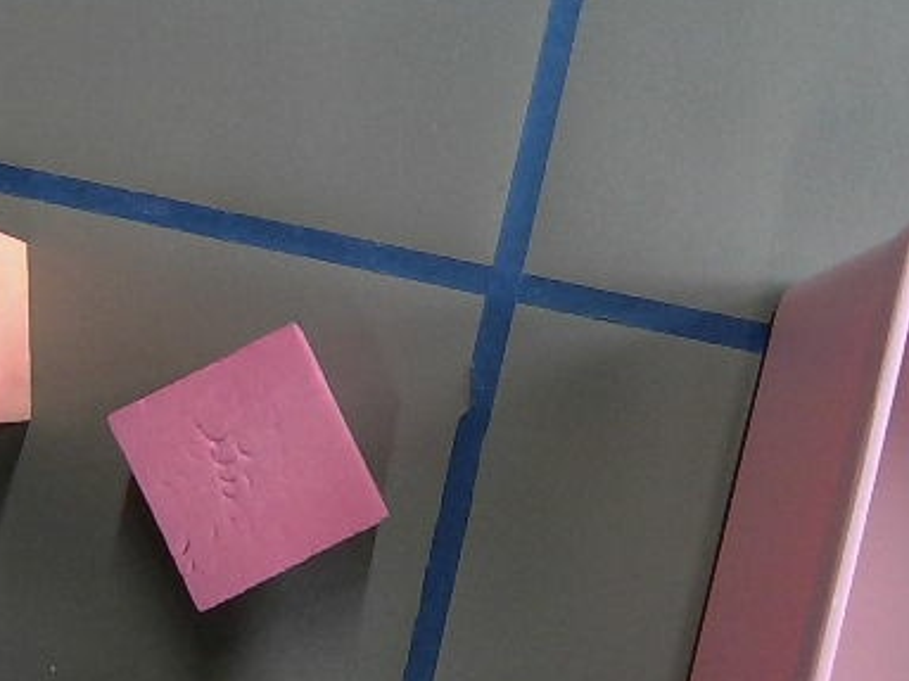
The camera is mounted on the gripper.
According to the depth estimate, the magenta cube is 0.308 meters from the camera.
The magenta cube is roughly 0.059 meters across.
